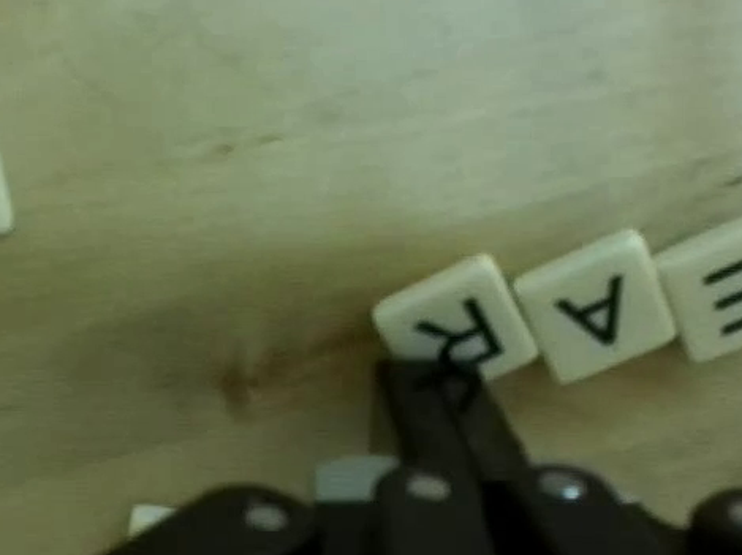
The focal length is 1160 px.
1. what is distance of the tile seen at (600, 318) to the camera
about 6.5 inches
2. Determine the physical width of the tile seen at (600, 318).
about 0.7 inches
